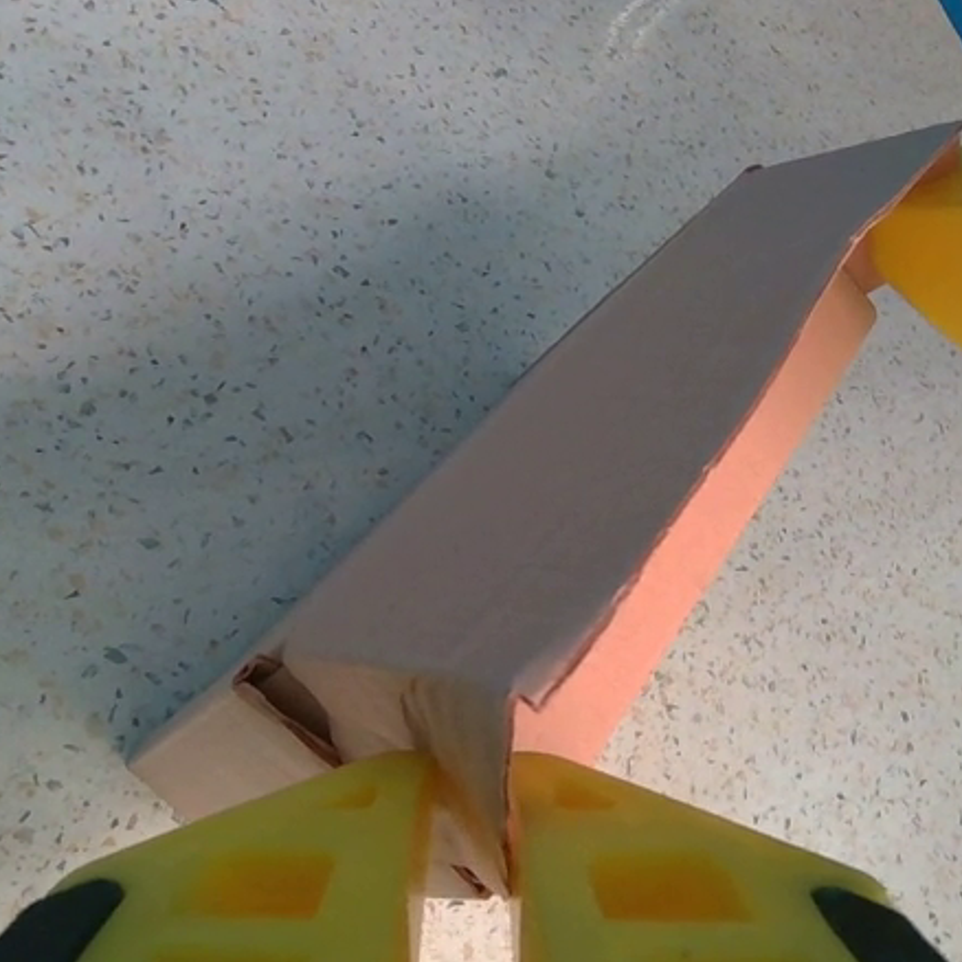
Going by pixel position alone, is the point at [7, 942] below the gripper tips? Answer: Yes
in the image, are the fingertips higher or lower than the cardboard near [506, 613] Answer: Lower
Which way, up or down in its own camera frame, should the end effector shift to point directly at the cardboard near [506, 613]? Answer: Up
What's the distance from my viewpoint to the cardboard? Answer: 9 cm
